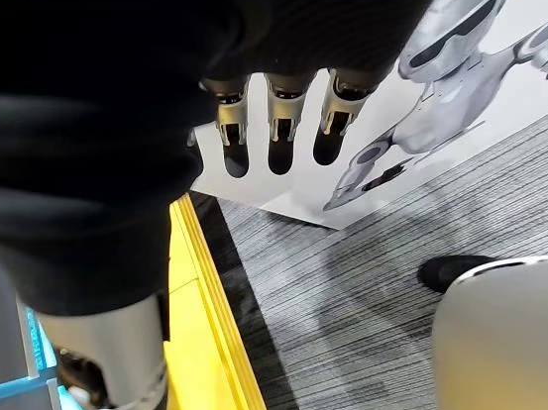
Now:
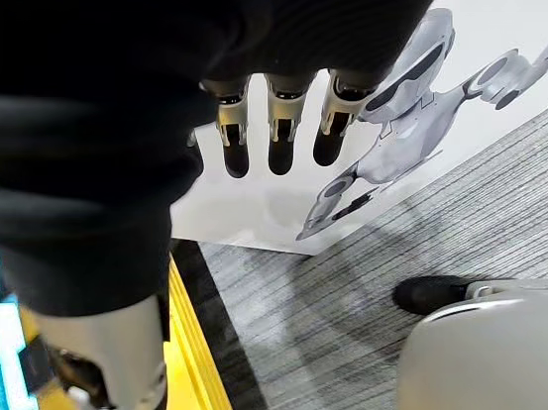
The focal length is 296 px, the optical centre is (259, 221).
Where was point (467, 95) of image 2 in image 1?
[517, 59]
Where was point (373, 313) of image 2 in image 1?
[396, 290]
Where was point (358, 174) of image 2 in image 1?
[393, 140]
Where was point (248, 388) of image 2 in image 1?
[266, 354]
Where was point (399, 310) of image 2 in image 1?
[424, 288]
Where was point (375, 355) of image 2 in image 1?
[395, 330]
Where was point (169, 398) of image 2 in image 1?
[194, 355]
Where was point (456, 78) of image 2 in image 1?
[507, 38]
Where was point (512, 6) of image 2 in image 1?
out of view
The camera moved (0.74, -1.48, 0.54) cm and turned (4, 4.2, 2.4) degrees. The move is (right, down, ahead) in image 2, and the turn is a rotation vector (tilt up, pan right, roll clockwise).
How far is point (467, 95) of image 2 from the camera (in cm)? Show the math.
In image 1: (517, 59)
Lens distortion: too large to triangulate
Depth ≈ 25.8 cm
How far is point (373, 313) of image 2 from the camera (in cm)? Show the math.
In image 1: (396, 290)
Lens distortion: small
Without the rotation = (396, 290) rotated by (-4, -4.2, -2.4) degrees = (376, 304)
Shift in y = 304 − 313 = -9 px, too small to triangulate
Depth ≈ 54.3 cm
